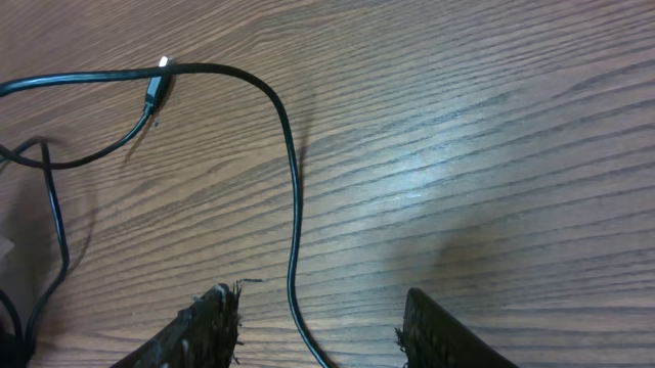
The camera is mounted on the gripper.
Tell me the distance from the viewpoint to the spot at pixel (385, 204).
21.1 centimeters
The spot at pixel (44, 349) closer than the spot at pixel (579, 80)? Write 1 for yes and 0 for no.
0
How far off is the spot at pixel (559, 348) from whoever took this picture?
17.6 centimeters
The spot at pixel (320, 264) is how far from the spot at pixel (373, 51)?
14.6 centimeters
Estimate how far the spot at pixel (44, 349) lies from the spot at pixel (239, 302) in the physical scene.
21.9 centimeters
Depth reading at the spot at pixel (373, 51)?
21.9 centimeters
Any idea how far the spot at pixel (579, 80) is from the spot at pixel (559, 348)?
14.5 centimeters
